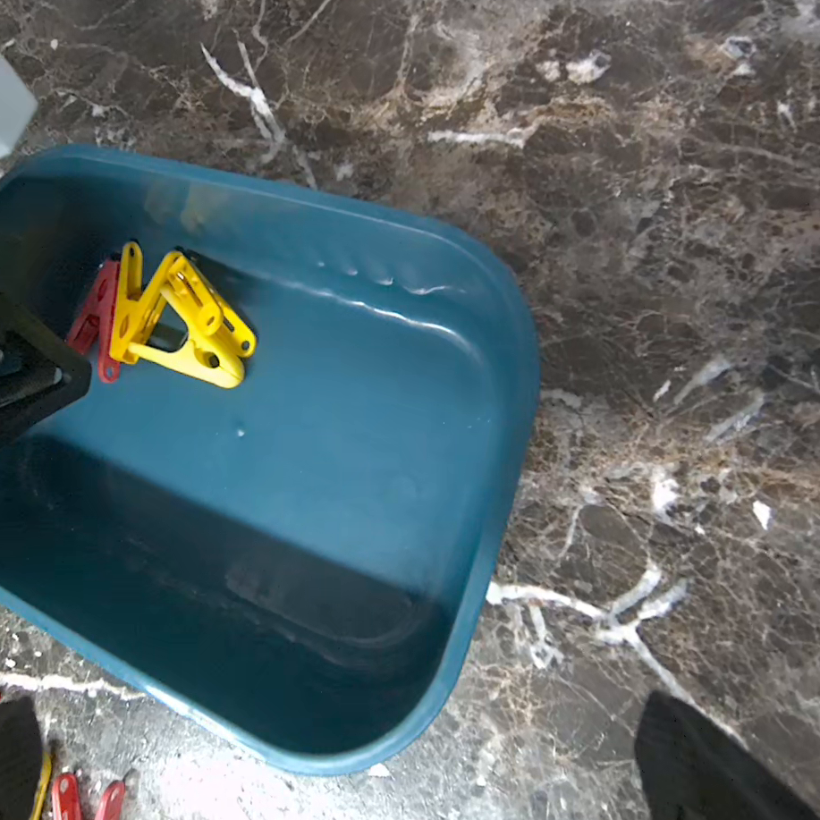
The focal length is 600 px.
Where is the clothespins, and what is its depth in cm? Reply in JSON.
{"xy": [133, 337], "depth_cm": 28.5}
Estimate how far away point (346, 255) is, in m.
0.243
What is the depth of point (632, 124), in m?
0.246
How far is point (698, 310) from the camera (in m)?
0.226
